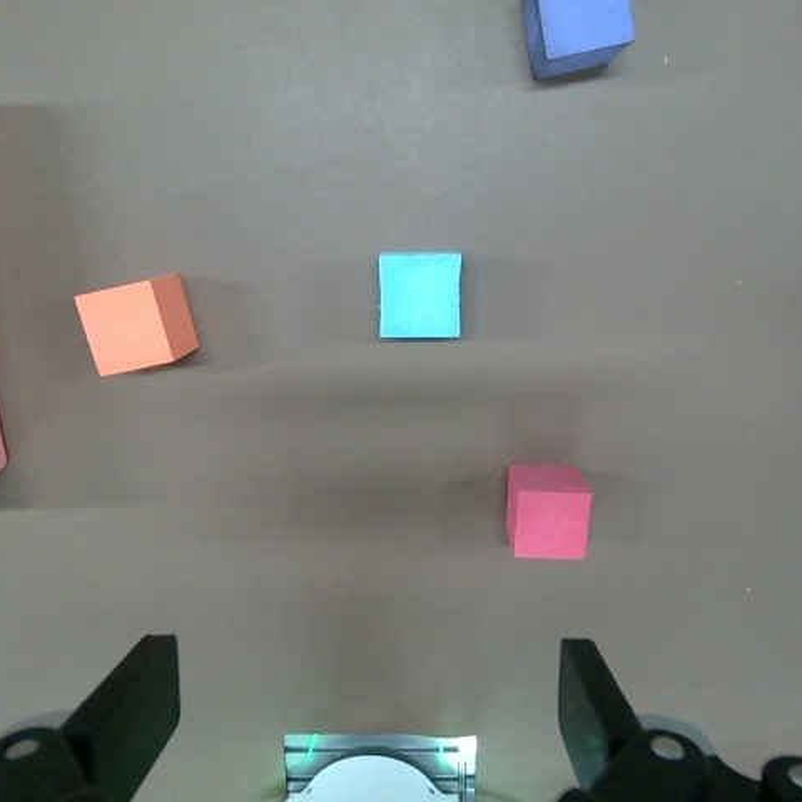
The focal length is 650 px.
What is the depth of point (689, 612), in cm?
60.3
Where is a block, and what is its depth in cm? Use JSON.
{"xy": [137, 324], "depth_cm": 47.4}
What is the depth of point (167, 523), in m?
0.585
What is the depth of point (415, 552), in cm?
58.9
